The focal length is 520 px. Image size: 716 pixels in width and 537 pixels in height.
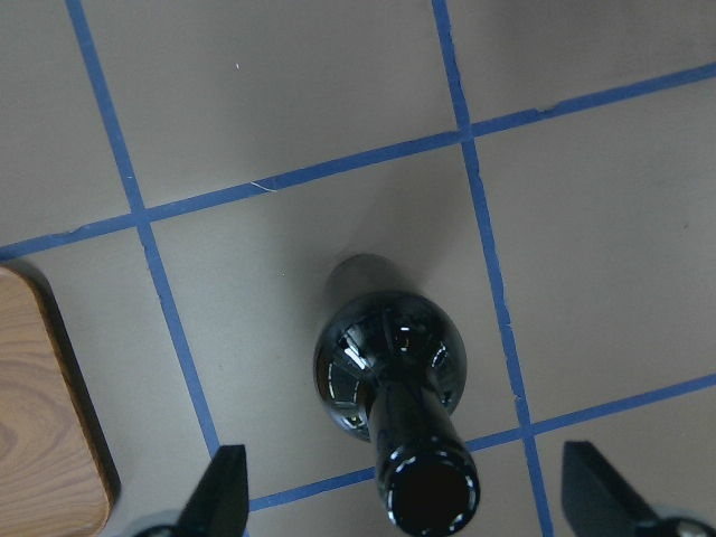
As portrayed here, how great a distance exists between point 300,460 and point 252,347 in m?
0.100

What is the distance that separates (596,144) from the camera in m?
0.385

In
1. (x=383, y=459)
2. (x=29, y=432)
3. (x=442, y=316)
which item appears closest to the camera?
(x=383, y=459)

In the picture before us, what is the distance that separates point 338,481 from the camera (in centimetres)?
41.8

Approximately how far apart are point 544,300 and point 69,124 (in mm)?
369

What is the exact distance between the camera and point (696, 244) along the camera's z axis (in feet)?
1.320

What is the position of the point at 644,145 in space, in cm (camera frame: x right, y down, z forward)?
(21.2, -9.3, 38.7)

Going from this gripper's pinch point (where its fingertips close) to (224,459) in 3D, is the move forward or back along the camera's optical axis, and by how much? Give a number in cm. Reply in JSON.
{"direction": "back", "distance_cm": 2.5}

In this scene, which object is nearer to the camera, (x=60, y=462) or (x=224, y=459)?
(x=224, y=459)

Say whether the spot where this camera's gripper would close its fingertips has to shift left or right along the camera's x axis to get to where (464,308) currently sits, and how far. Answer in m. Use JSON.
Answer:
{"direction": "right", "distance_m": 0.068}

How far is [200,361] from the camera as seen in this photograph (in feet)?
1.294

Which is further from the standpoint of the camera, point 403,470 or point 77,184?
point 77,184

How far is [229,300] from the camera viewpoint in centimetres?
38.8

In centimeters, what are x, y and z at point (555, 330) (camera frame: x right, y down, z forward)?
(15.3, 4.7, 40.7)

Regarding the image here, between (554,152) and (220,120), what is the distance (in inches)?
9.58

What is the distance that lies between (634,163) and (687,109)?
5.5 cm

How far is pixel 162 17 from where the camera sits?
0.353 m

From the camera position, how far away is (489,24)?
367 millimetres

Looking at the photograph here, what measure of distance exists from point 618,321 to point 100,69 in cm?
42.5

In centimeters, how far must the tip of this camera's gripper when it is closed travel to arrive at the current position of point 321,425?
26.1

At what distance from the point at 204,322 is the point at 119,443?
11.8 cm

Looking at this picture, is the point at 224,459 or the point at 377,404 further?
the point at 377,404

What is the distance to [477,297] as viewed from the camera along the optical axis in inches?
15.70

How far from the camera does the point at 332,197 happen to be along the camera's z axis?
1.247 feet

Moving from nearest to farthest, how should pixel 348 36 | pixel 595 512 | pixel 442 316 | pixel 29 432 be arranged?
pixel 595 512 < pixel 442 316 < pixel 348 36 < pixel 29 432

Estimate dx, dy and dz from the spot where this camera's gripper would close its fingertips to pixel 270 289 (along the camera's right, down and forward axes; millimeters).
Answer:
(-80, -44, 228)

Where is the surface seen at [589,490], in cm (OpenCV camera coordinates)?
(5.7, 5.5, 13.0)
